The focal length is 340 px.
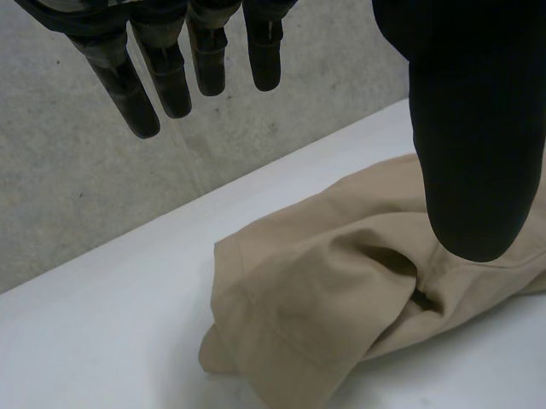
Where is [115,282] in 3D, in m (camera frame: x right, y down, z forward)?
(-0.235, 0.112, 0.496)

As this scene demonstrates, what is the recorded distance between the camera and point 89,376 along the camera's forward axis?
34.8cm

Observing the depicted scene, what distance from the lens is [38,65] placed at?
54.6 centimetres

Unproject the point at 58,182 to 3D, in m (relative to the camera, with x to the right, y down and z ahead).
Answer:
(-0.380, -0.043, 0.586)

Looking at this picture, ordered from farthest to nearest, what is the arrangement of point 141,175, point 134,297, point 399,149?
1. point 141,175
2. point 399,149
3. point 134,297

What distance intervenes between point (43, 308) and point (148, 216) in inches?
9.54

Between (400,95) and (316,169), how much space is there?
0.513 meters

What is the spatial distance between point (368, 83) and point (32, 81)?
740 mm

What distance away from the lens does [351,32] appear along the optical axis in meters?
0.831

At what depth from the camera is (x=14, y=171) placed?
0.554 metres

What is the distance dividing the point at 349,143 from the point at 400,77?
1.288 feet

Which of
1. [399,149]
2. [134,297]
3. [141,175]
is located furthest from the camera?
[141,175]

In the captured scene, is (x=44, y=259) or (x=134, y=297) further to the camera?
(x=44, y=259)

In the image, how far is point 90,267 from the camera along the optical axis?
55.7cm

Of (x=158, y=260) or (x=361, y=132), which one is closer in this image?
(x=158, y=260)

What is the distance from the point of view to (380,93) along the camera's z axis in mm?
912

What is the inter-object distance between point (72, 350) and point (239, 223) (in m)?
0.264

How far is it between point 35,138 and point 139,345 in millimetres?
417

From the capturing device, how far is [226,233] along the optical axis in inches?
19.92

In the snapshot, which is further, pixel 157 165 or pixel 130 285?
pixel 157 165

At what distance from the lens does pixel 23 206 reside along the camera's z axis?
56.8 cm

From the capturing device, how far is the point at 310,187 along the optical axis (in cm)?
53.4

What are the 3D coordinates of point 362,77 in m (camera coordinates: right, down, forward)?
(0.230, -0.338, 0.870)
